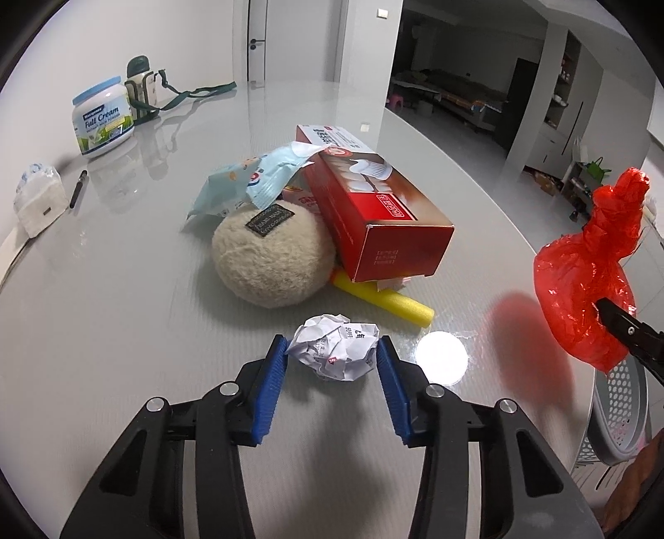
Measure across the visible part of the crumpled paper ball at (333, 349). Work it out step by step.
Actual size ≈ 3.2 cm
Opposite edges: (325, 378), (343, 316)
Apparent size = √((343 − 325)² + (378 − 316)²) = 65 px
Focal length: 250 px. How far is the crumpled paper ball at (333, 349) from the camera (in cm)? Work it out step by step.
Depth = focal length × actual size ÷ apparent size = 250 × 3.2 ÷ 65 = 12.3 cm
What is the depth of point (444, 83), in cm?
405.2
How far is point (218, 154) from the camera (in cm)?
28.1
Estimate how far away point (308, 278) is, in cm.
13.4
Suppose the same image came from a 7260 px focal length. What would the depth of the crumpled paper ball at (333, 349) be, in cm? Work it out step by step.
Depth = focal length × actual size ÷ apparent size = 7260 × 3.2 ÷ 65 = 357.4 cm
